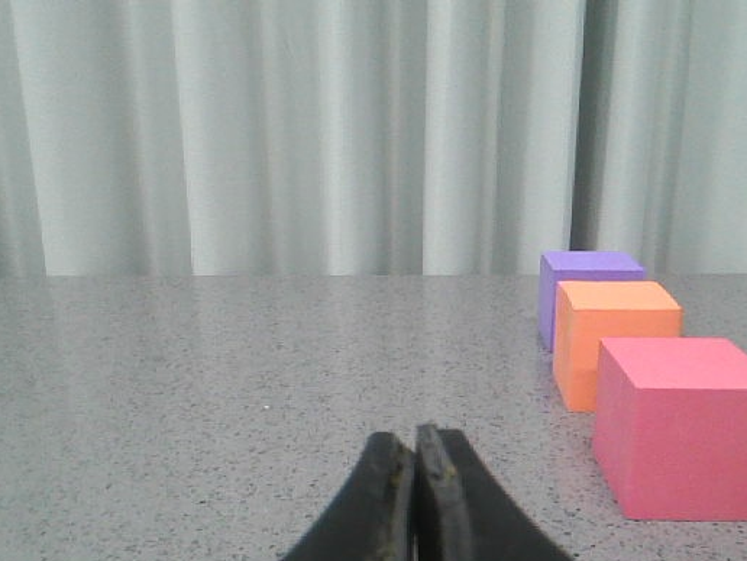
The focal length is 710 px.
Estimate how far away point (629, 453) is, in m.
0.297
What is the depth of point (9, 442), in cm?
37.5
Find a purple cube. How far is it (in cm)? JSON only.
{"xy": [558, 264], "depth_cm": 49.9}
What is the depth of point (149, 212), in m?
0.739
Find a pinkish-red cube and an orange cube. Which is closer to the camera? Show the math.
Pinkish-red cube: at (689, 421), depth ≈ 28.8 cm
Orange cube: at (595, 310), depth ≈ 38.6 cm
Comparison: 28.8 < 38.6
Closer to the camera: pinkish-red cube
